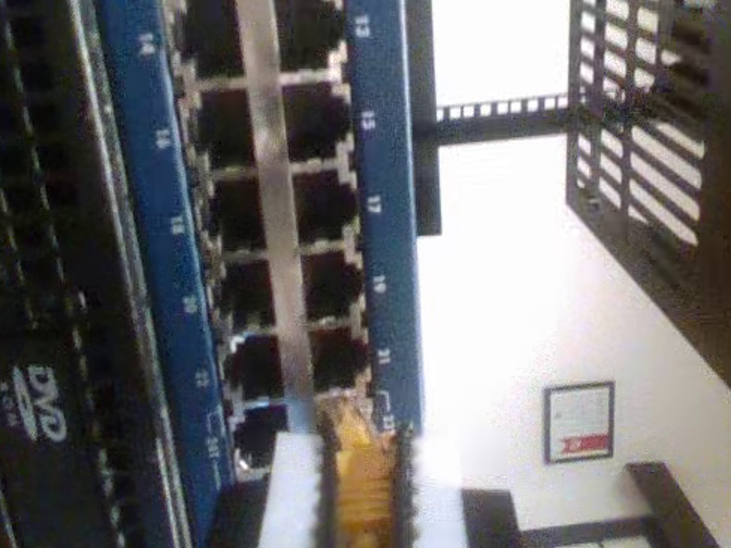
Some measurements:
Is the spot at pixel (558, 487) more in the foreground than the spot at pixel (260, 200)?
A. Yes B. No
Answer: B. No
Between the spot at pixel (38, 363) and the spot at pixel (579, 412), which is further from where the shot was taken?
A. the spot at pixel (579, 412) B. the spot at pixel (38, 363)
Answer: A. the spot at pixel (579, 412)
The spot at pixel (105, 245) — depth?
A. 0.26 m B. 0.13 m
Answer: B. 0.13 m
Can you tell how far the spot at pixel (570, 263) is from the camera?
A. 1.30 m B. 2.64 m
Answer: B. 2.64 m
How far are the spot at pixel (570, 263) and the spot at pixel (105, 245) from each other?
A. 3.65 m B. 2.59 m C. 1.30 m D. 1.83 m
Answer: B. 2.59 m
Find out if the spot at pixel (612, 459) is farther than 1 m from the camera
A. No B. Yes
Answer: B. Yes
